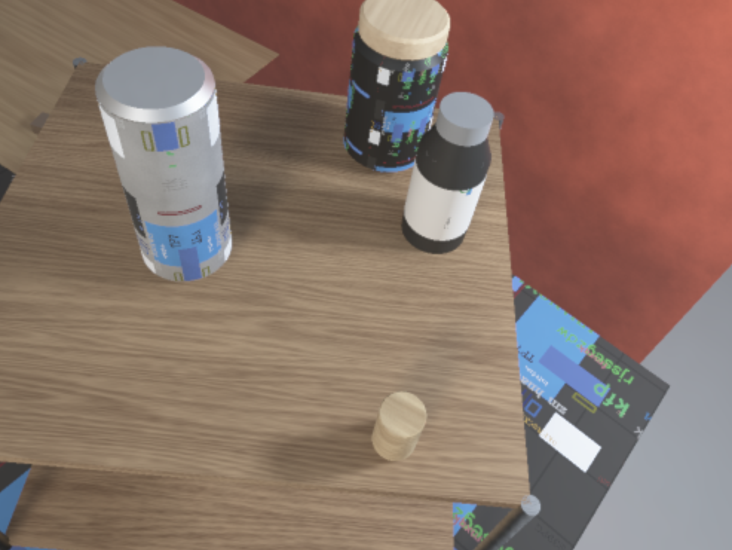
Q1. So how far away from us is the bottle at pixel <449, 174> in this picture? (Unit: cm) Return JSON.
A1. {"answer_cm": 36.4}

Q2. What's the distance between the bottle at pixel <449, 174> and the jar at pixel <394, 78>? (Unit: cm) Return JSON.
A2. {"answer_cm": 7.3}

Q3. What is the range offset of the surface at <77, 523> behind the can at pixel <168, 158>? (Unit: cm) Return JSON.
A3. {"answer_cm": 19.1}

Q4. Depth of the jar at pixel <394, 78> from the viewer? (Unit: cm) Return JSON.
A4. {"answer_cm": 38.6}

